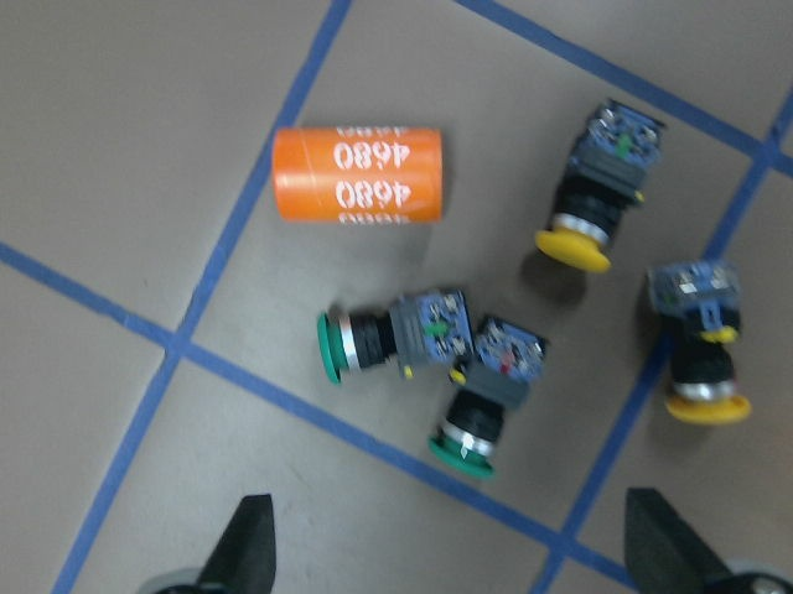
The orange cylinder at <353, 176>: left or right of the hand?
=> left
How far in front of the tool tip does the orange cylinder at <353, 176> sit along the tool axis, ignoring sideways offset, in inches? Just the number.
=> 4.8
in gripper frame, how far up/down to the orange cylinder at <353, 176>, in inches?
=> 4.0 up
